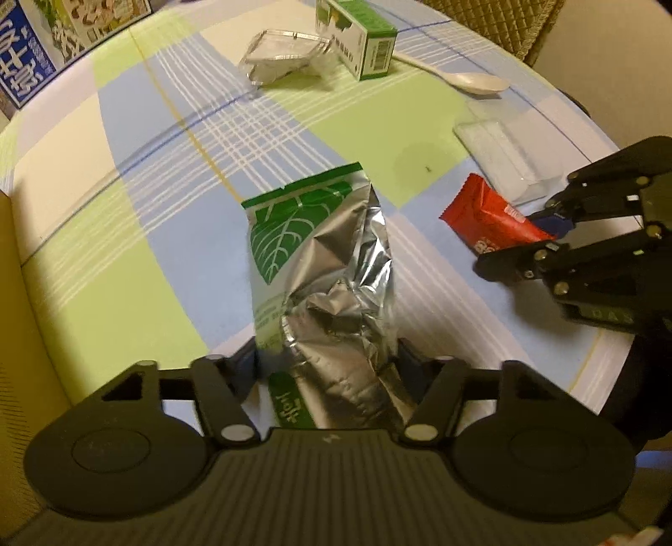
depth at the point at x=62, y=219 = 8 in
closer to camera (the point at x=65, y=270 vs the point at x=550, y=148) = the point at x=65, y=270
straight-line distance the point at x=128, y=127 to the point at x=196, y=441 = 11 in
